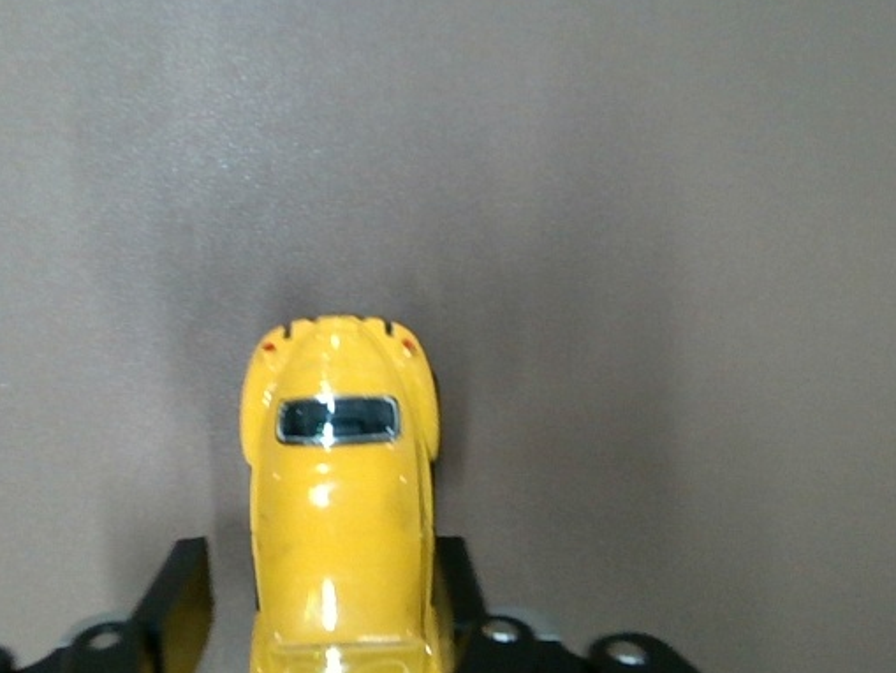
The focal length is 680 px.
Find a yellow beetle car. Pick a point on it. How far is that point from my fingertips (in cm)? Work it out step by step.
Where the fingertips would meet: at (322, 566), depth ≈ 16.4 cm
Yellow beetle car: at (340, 420), depth ≈ 14.1 cm
Ahead = object depth − fingertip depth = 14.1 − 16.4 = -2.3 cm
Right of the fingertips ≈ 0.5 cm
Down from the fingertips ≈ -3.9 cm
Distance = √(ahead² + right² + down²) = √((-2.3)² + 0.5² + (-3.9)²) = 4.6 cm
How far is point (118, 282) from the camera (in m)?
0.173
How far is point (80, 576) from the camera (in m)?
0.178
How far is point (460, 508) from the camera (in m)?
0.181
